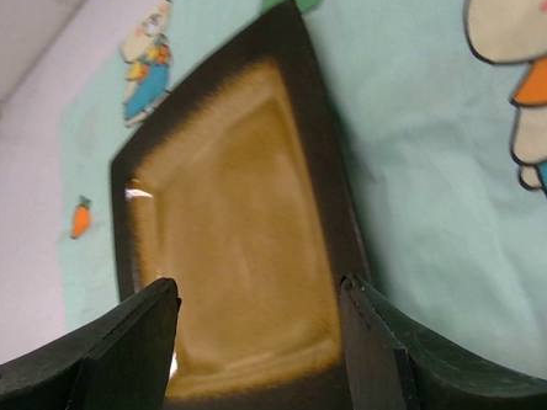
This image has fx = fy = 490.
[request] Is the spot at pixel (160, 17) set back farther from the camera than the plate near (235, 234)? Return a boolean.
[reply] True
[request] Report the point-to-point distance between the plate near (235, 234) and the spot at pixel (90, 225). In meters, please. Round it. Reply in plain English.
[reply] About 0.21 m, straight-line.
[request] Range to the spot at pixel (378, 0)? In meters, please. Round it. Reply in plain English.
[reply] The camera is 0.22 m from the spot at pixel (378, 0).
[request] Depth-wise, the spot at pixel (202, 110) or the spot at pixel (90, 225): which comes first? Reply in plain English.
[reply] The spot at pixel (202, 110) is closer.
